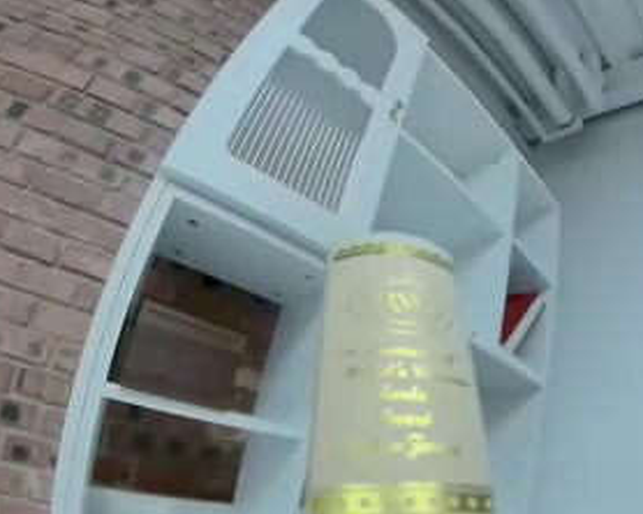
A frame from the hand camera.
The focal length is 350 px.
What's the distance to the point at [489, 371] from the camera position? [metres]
about 0.819 metres
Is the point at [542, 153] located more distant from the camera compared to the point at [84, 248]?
yep
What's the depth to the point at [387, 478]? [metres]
about 0.074 metres
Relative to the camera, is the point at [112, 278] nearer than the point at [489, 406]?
yep
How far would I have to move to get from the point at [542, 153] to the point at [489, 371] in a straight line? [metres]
about 1.451 metres
